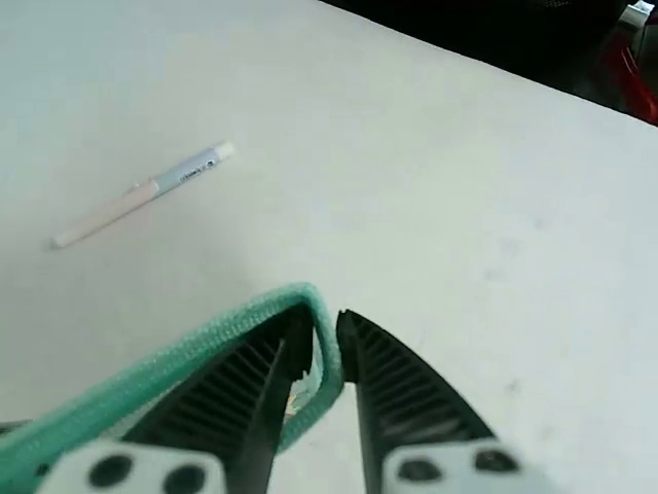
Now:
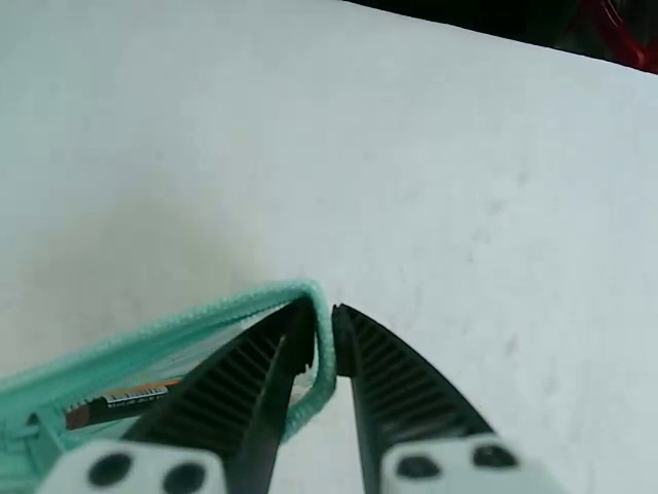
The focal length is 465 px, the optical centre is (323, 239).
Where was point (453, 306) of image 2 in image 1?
[463, 345]
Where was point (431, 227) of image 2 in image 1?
[447, 271]
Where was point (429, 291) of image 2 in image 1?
[441, 329]
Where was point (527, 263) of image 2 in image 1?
[533, 313]
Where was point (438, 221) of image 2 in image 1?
[454, 266]
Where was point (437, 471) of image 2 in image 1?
on the gripper
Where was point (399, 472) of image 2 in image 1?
on the gripper
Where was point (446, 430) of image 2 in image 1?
on the gripper
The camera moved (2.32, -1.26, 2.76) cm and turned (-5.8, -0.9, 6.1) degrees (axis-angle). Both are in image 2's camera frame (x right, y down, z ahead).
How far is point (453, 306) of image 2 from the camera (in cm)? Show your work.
Match in image 1: (463, 345)
Lens distortion: small
Without the rotation = (463, 345) rotated by (5.8, 0.9, -6.1) degrees = (477, 281)
Parallax in y = 281 − 306 = -25 px
Pixels from centre = 281 − 239 = 42 px
Depth = (focal length × move down − pixels from centre × move ahead) ÷ parallax = (465 × (-1.26) − 42 × 2.76) ÷ (-25) = (-585.9 − 115.92) ÷ (-25) = -701.82 ÷ (-25) = 28.1 cm
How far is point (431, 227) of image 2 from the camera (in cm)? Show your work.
Match in image 1: (447, 271)
Lens distortion: small
Without the rotation = (447, 271) rotated by (5.8, 0.9, -6.1) degrees = (455, 210)
Parallax in x = 455 − 431 = 24 px
Pixels from centre = 455 − 323 = 132 px
Depth = (focal length × move right − pixels from centre × move ahead) ÷ parallax = (465 × 2.32 − 132 × 2.76) ÷ 24 = (1078.8 − 364.32) ÷ 24 = 714.48 ÷ 24 = 29.8 cm
